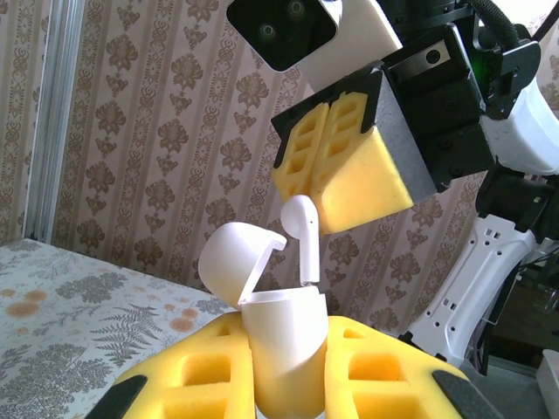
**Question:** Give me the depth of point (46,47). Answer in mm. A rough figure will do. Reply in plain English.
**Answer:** In this image, the depth of point (46,47) is roughly 675 mm.

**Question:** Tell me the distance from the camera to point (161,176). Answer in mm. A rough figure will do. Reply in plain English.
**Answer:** The camera's distance to point (161,176) comes out to 744 mm.

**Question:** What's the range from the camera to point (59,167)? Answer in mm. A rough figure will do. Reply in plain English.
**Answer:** The distance from the camera to point (59,167) is 752 mm.

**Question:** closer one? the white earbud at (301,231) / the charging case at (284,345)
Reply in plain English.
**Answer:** Of the charging case at (284,345) and the white earbud at (301,231), the one nearer the lens is the charging case.

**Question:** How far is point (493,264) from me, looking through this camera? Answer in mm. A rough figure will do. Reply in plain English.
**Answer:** In this image, the depth of point (493,264) is roughly 413 mm.

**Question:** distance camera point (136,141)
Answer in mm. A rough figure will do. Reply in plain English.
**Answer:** From the look of it, point (136,141) is 733 mm from the camera.

